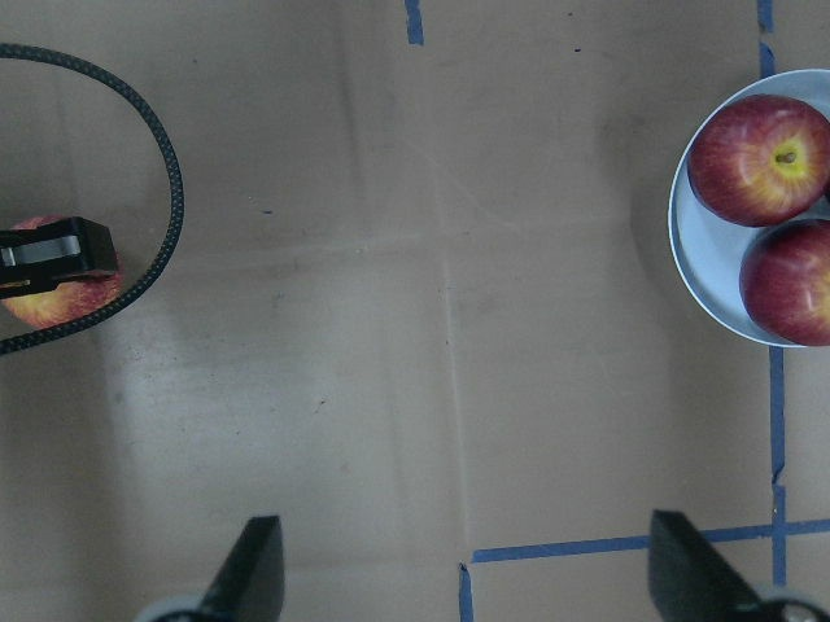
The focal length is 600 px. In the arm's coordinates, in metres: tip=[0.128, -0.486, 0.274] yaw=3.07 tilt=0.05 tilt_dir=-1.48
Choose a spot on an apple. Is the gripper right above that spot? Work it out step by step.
Apple: pixel (759, 158)
Where the gripper would land: (441, 372)
Error right in the image ≈ 0.183 m
Error up in the image ≈ 0.131 m
Image right, in the arm's axes = (cos(yaw), sin(yaw)) = (cos(3.07), sin(3.07)) = (-0.997, 0.072)
Image up, in the arm's axes = (-sin(yaw), cos(yaw)) = (-0.072, -0.997)
Move = error right × image right + error up × image up = 0.183 × (-0.997, 0.072) + 0.131 × (-0.072, -0.997) = (-0.192, -0.117) m
Goal = tip + move = (0.128, -0.486) + (-0.192, -0.117) = (-0.064, -0.603) m
Length of the move = √((-0.192)² + (-0.117)²) = 0.225 m
Lined up (within 0.02 m)? 0.225 ≥ 0.02, so no
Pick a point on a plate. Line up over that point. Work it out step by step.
Plate: pixel (710, 245)
Where the gripper would land: (441, 372)
Error right in the image ≈ 0.185 m
Error up in the image ≈ 0.085 m
Image right, in the arm's axes = (cos(yaw), sin(yaw)) = (cos(3.07), sin(3.07)) = (-0.997, 0.072)
Image up, in the arm's axes = (-sin(yaw), cos(yaw)) = (-0.072, -0.997)
Move = error right × image right + error up × image up = 0.185 × (-0.997, 0.072) + 0.085 × (-0.072, -0.997) = (-0.191, -0.071) m
Goal = tip + move = (0.128, -0.486) + (-0.191, -0.071) = (-0.063, -0.557) m
Length of the move = √((-0.191)² + (-0.071)²) = 0.204 m
Lined up to begin with (within 0.02 m)? 0.204 ≥ 0.02, so no
